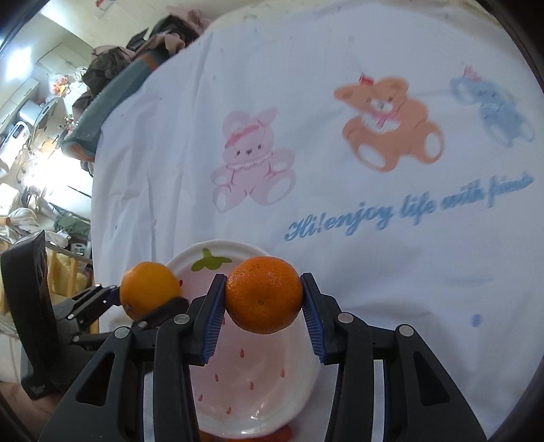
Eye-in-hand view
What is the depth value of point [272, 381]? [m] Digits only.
0.147

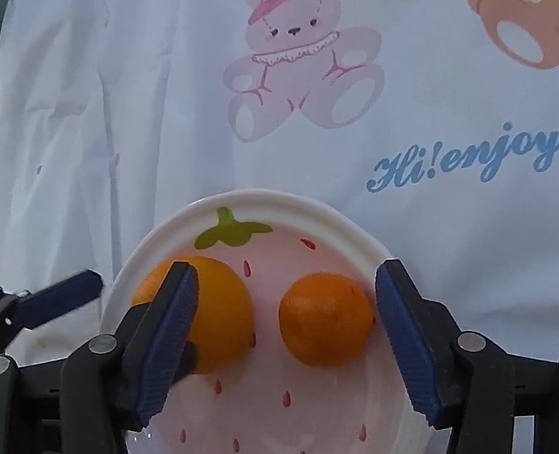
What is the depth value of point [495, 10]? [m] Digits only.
0.155

